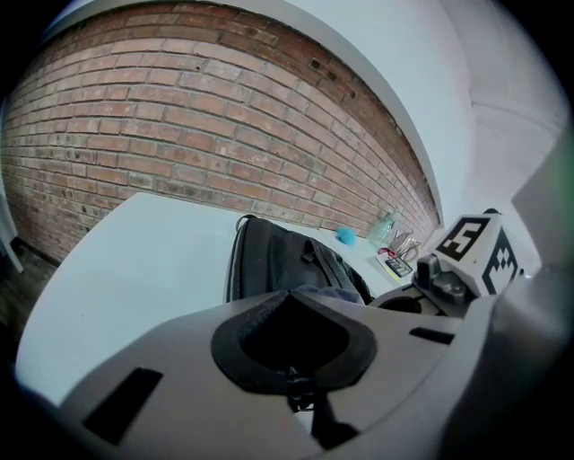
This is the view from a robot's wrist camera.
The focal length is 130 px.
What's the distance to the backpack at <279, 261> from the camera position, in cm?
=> 18.5 cm
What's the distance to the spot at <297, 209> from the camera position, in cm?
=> 60.2 cm
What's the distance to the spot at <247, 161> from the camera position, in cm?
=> 43.0 cm
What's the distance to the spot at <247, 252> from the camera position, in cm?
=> 16.3 cm
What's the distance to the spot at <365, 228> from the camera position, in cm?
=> 86.1 cm
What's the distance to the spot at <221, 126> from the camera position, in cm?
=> 34.2 cm
